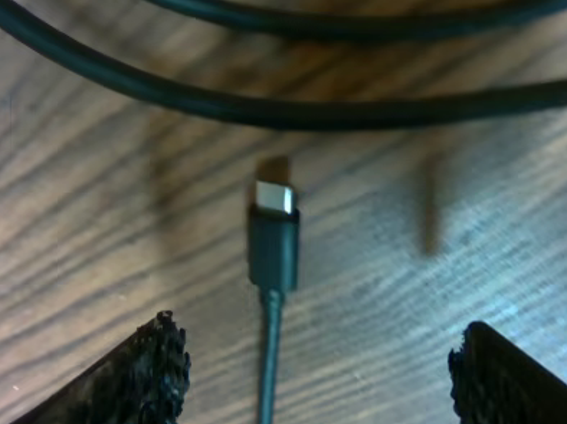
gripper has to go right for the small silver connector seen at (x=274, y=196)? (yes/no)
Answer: no
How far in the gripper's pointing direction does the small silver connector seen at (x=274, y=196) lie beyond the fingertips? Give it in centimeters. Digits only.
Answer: 2
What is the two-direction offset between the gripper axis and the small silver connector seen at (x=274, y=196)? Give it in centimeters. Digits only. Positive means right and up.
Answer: [-1, 2]
